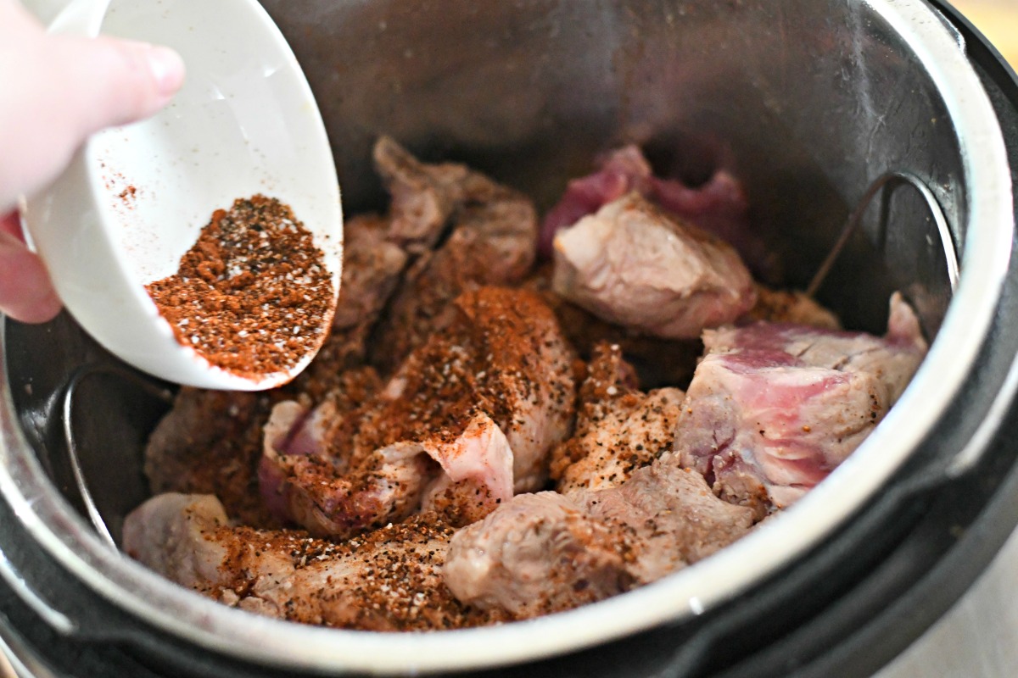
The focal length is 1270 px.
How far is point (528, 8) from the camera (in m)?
0.397
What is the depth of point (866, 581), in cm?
26.4
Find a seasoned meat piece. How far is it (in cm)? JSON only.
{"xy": [301, 567], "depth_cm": 32.2}
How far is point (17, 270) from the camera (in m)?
0.315
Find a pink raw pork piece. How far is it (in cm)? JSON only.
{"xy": [790, 403], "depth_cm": 32.1}
